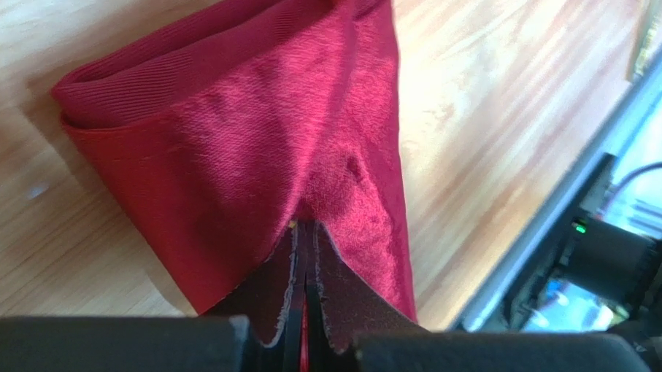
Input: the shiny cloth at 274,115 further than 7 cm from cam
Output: yes
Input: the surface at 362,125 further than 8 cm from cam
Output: yes
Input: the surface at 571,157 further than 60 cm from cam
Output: no
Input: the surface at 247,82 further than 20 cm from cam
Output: no
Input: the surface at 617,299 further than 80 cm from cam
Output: no
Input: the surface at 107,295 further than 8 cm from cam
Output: yes
